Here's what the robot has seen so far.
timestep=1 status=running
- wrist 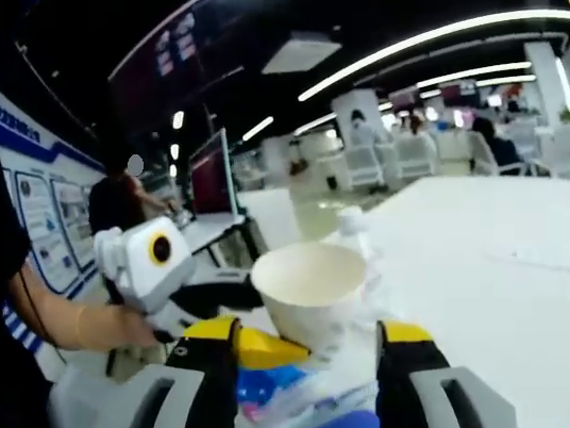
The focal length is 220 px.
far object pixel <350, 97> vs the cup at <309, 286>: pixel <350, 97>
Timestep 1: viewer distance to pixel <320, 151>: 524 cm
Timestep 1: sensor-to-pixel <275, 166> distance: 540 cm
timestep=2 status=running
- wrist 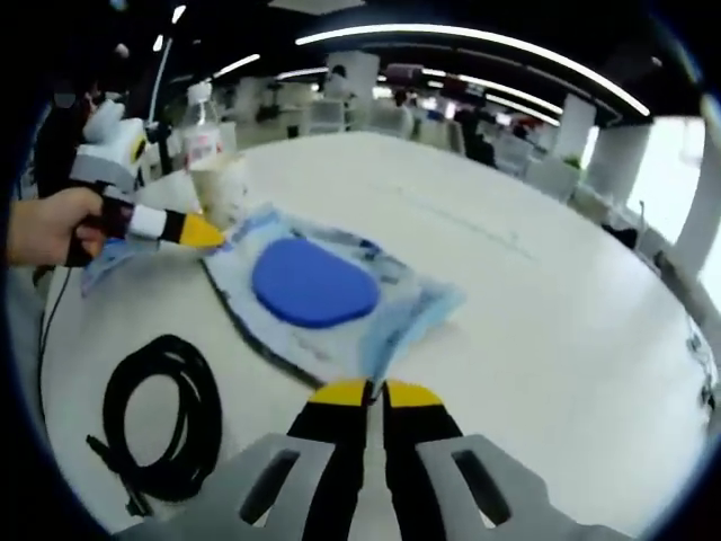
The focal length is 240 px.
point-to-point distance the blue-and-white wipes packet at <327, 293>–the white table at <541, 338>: 19 cm
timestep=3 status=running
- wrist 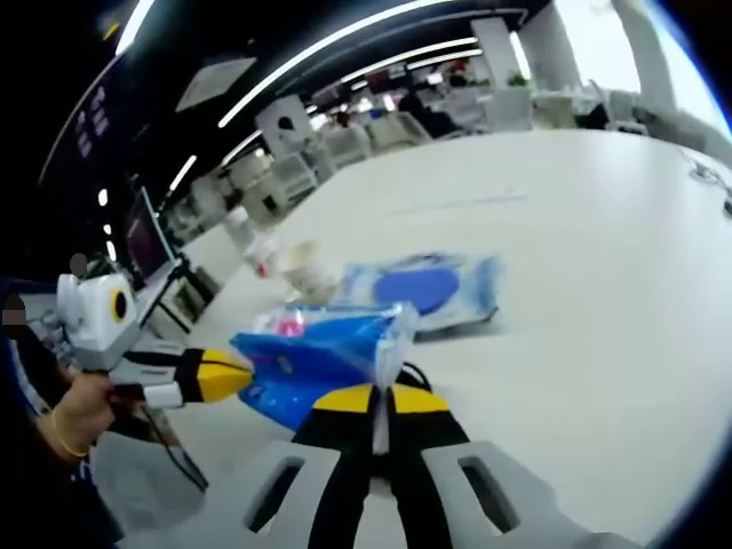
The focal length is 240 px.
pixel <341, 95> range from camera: 267 cm
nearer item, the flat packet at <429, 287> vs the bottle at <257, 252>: the flat packet
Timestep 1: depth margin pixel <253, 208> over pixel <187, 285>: 184 cm
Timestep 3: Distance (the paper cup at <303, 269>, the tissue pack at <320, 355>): 19 cm
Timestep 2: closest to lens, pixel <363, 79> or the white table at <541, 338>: the white table at <541, 338>
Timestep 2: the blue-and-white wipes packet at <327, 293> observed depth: 17 cm
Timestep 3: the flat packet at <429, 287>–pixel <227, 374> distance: 23 cm
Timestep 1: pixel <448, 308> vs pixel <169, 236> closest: pixel <169, 236>
